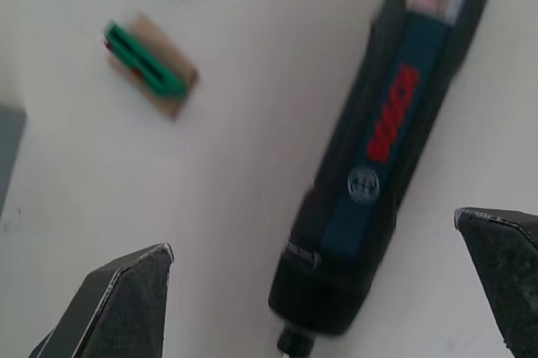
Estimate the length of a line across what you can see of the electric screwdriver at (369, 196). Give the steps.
Physical size ~ 3.3 cm
Edge pixels: (317, 175), (398, 208)
Size in pixels = sqrt((398 - 317)**2 + (208 - 175)**2) = 87 px
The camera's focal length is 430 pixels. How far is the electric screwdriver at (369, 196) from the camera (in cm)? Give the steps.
Depth = focal length * physical size / size in pixels = 430 * 3.3 / 87 = 16.3 cm
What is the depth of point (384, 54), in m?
0.161
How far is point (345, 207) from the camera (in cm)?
16.2
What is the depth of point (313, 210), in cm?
16.7
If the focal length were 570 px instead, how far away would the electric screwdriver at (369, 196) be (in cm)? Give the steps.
Depth = focal length * physical size / size in pixels = 570 * 3.3 / 87 = 21.6 cm
